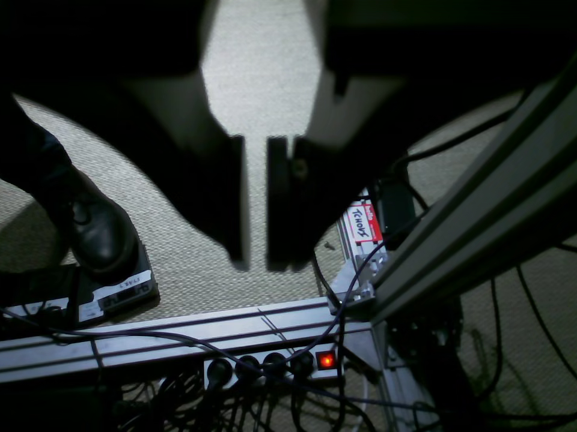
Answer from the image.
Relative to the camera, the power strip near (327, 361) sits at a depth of 51.1 centimetres.
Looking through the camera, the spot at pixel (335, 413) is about 50.2 centimetres away.
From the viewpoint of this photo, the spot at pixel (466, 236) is 27.3 centimetres away.
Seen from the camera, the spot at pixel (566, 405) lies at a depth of 55.8 centimetres.
